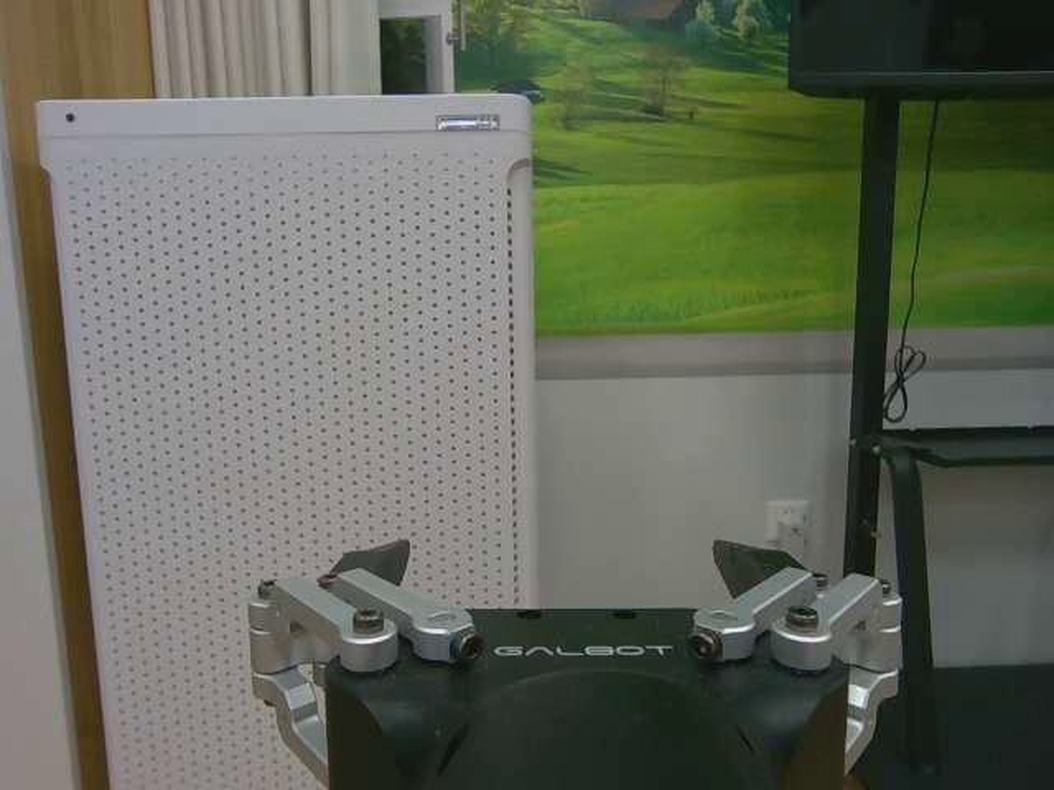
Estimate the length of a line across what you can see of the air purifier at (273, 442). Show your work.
True size ≈ 55.2 cm
Opposite edges: (76, 446), (534, 439)
Size in the image = √((534 - 76)² + (446 - 439)²) = 458 px
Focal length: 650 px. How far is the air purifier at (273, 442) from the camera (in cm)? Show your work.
Depth = focal length × true size / size in the image = 650 × 55.2 / 458 = 78.3 cm
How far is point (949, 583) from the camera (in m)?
1.356
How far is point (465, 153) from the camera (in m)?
0.736
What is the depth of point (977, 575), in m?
1.354
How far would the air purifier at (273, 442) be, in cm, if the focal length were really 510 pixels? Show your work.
Depth = focal length × true size / size in the image = 510 × 55.2 / 458 = 61.5 cm
